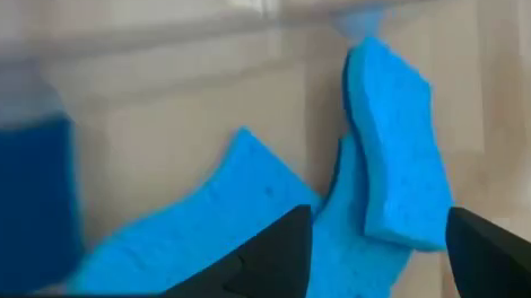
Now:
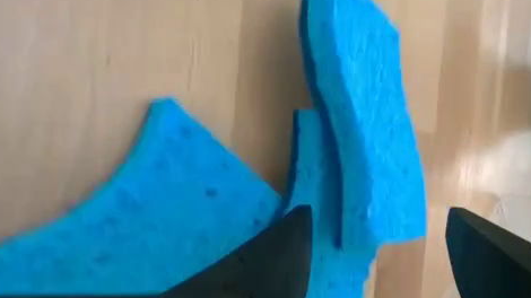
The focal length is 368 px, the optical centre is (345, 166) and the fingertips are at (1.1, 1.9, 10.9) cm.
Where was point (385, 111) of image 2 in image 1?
[409, 137]
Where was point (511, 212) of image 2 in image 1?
out of view
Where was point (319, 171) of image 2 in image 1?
[352, 180]
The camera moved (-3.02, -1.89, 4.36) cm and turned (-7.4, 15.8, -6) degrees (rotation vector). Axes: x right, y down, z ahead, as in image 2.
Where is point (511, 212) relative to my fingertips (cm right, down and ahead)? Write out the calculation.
In image 1: out of view, so can't triangulate
Estimated depth ≈ 28.9 cm
Right of the camera = (x - centre x) * depth / focal length = (511 - 345) * 28.9 / 368 = 13.0 cm
Down from the camera = (y - centre y) * depth / focal length = (212 - 166) * 28.9 / 368 = 3.6 cm
Offset = (right, down, depth) - fingertips = (13.0, 3.6, 28.9) - (1.1, 1.9, 10.9) = (11.9, 1.7, 18.0) cm
Between the fingers? no
